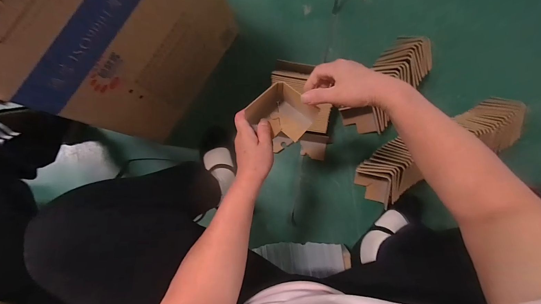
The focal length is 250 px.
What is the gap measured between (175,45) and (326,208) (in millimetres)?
539

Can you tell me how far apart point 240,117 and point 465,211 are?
1.059ft

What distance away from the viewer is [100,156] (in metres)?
0.763

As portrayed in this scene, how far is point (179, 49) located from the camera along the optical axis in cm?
55.5

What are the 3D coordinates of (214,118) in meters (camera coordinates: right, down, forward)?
(-0.148, -0.088, 0.658)

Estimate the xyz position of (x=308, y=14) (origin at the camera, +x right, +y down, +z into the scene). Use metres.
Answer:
(0.114, -0.410, 0.736)

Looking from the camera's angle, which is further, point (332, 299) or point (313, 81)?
point (313, 81)

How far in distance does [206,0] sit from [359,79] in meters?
0.417

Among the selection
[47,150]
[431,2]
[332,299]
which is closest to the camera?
[332,299]

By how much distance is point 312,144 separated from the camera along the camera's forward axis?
26.59 inches

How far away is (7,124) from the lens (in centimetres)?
48.9

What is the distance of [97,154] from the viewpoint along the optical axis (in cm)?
76.1

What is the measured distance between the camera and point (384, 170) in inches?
22.92

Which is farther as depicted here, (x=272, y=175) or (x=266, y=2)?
(x=266, y=2)

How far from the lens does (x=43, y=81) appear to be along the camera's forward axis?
36.2cm

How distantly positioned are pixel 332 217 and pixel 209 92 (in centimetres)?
46.7

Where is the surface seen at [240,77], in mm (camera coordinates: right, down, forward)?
(-74, -187, 625)

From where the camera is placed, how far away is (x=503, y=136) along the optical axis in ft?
1.830

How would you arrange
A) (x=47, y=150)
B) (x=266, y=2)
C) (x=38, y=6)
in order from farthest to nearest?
(x=266, y=2) → (x=47, y=150) → (x=38, y=6)

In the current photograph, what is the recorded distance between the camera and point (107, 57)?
42.6 centimetres

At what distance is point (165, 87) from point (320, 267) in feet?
1.779

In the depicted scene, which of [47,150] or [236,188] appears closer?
[236,188]

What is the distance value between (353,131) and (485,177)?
0.414 metres
